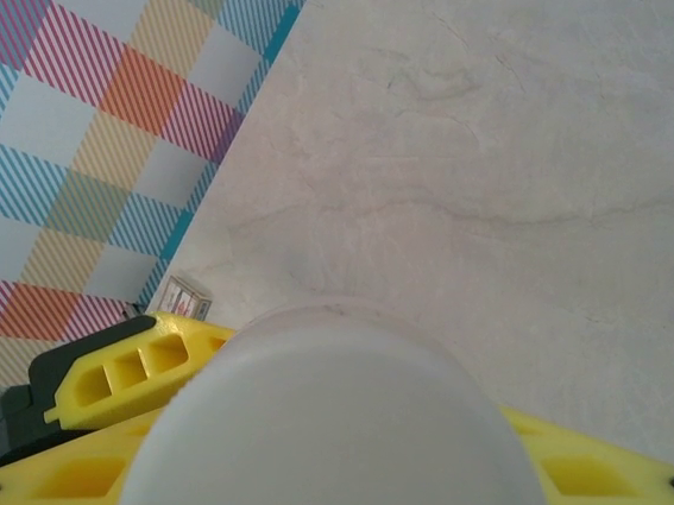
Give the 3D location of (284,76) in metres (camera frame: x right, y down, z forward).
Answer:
(-0.069, -0.232, 0.615)

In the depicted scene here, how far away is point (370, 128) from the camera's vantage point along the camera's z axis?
49.8 centimetres

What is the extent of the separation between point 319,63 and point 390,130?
6.55 inches

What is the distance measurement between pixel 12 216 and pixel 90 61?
0.218 m

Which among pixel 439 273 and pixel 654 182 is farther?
pixel 439 273

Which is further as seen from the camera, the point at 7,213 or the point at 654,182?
the point at 7,213

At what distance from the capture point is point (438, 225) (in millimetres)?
418

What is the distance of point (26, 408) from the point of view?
13.7 cm

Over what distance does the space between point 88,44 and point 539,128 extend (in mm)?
507

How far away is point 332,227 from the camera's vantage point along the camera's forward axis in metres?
0.497

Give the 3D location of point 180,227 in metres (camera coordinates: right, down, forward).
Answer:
(-0.248, -0.040, 0.731)

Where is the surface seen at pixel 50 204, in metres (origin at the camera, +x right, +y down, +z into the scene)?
(-0.373, -0.062, 0.595)

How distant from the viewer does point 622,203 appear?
33.0 centimetres

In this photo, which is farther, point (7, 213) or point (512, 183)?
point (7, 213)

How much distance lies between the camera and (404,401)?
58 millimetres

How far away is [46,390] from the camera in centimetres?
13.9

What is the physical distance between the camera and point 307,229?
1.703 ft

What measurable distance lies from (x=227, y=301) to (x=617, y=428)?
1.385 feet

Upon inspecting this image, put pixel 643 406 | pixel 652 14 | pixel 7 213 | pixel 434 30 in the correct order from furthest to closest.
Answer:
pixel 7 213, pixel 434 30, pixel 652 14, pixel 643 406

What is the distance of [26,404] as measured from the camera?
0.137 metres

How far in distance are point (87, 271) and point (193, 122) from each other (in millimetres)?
265

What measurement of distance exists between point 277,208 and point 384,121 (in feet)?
0.535

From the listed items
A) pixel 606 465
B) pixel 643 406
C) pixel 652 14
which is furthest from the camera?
pixel 652 14
